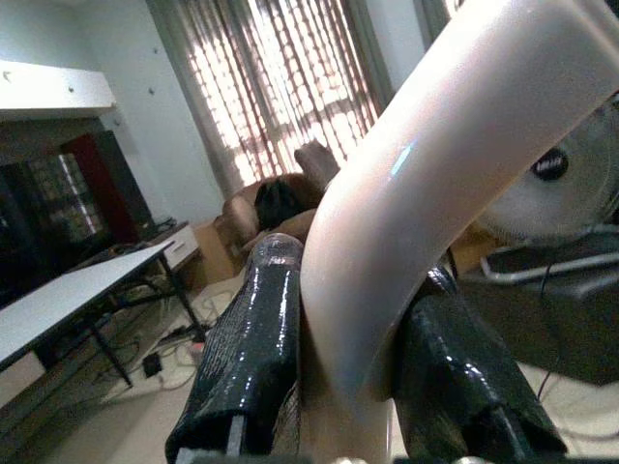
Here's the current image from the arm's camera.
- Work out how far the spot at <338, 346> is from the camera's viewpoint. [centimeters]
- 6.7 cm or so.
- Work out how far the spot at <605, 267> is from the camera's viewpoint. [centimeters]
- 100.2 cm or so.
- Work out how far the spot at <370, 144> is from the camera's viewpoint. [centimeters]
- 6.5 cm or so.
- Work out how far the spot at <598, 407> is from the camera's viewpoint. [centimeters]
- 96.5 cm or so.
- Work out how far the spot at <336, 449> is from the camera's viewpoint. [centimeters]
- 7.5 cm or so.
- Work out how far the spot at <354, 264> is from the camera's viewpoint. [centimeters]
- 6.2 cm or so.
